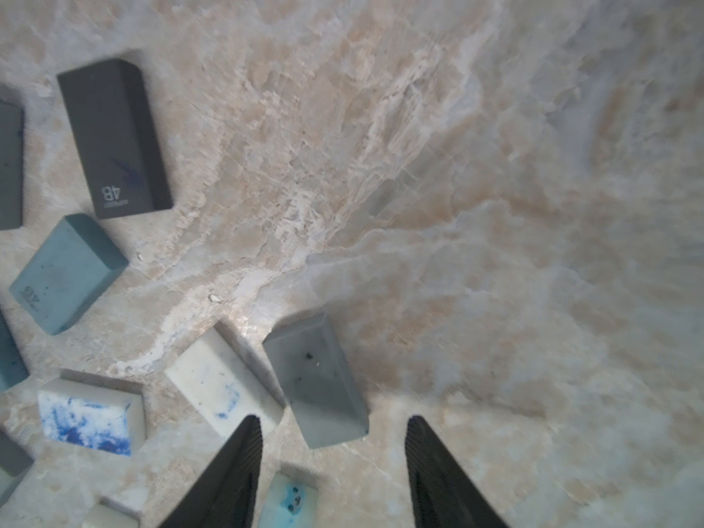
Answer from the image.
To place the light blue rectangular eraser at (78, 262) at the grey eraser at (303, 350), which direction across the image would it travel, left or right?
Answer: right
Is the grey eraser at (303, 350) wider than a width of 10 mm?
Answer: yes
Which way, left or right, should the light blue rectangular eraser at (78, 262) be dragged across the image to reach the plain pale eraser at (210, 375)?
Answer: right
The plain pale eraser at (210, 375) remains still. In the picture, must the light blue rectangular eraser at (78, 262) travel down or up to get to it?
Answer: down
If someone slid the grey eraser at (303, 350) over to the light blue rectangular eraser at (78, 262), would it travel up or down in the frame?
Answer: up
